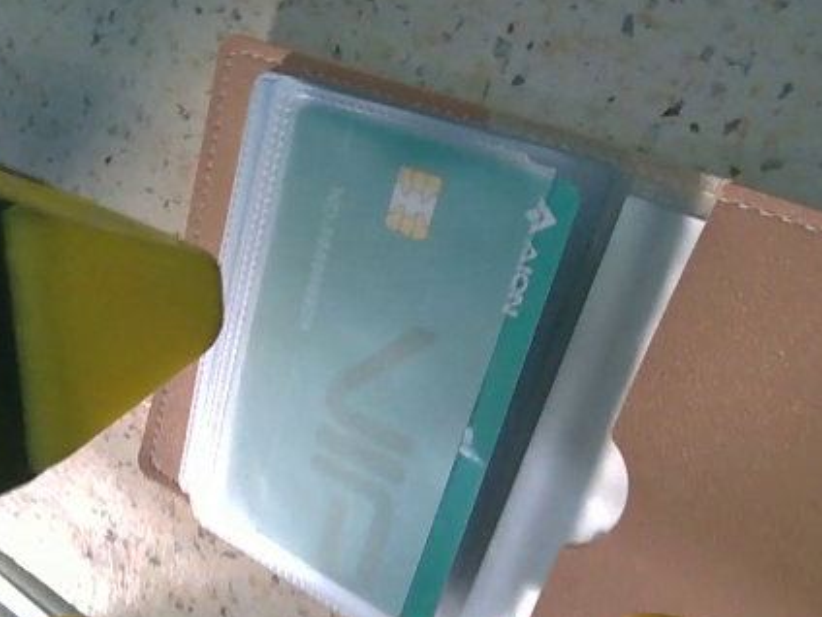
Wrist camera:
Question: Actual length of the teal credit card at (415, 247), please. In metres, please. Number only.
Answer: 0.089

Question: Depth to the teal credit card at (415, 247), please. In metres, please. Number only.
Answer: 0.131

